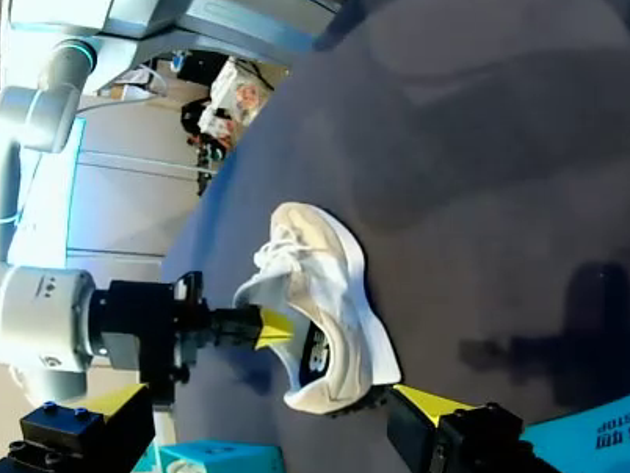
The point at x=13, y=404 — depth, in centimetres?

approx. 125.6 cm

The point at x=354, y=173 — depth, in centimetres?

approx. 43.5 cm

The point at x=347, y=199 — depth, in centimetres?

approx. 44.1 cm

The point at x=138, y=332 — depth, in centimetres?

approx. 22.9 cm

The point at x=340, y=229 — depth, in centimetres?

approx. 41.5 cm

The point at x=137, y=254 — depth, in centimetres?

approx. 219.2 cm

